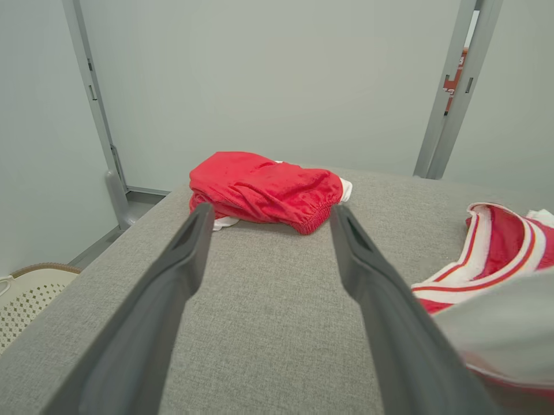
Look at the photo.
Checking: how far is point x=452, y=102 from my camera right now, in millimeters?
Somewhere near 679 mm.
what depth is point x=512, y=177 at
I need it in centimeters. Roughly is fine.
Looks like 74 cm.
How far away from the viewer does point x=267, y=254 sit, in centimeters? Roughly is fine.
The depth is 30 cm.
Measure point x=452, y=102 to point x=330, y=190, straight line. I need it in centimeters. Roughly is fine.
Roughly 54 cm in a straight line.
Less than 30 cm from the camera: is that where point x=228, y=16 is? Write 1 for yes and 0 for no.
0
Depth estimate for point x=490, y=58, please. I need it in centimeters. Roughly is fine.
Its depth is about 62 cm.
